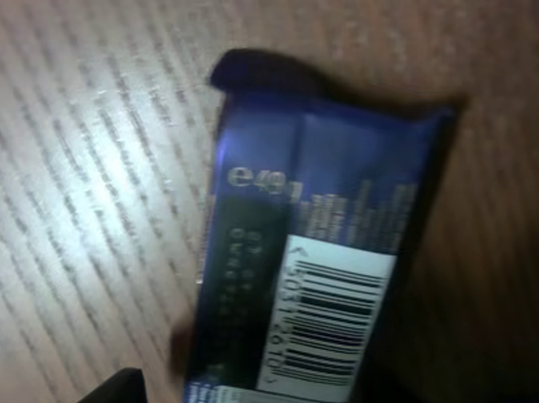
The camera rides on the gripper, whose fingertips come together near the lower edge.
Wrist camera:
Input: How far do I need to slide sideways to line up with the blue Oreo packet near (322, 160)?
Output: 1.3 cm to the right
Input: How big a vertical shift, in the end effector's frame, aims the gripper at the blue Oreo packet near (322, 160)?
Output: 5.3 cm up
